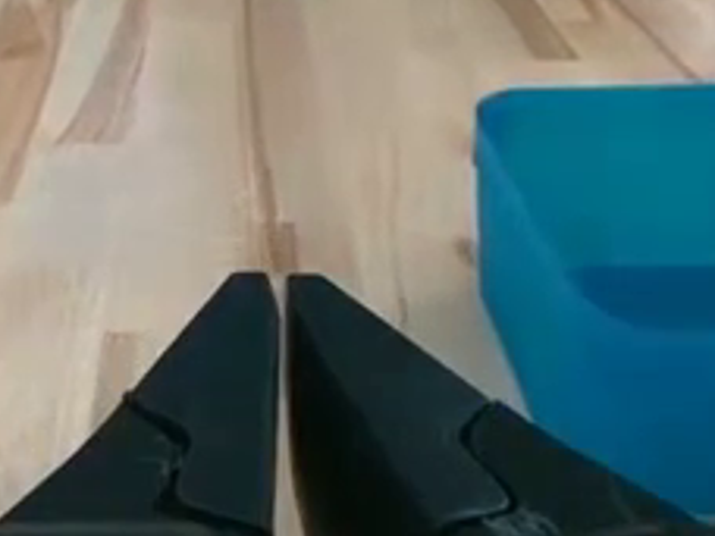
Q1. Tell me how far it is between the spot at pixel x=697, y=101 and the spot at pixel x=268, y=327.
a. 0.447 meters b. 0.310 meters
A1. b

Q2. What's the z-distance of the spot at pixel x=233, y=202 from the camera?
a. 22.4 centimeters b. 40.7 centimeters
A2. b

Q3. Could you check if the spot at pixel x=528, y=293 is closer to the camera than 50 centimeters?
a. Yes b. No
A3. a

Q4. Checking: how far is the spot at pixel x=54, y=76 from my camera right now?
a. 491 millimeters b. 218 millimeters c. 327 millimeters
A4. a

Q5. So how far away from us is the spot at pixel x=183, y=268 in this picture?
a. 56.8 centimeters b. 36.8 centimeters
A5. b

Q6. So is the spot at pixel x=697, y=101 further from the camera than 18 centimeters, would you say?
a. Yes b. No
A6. a

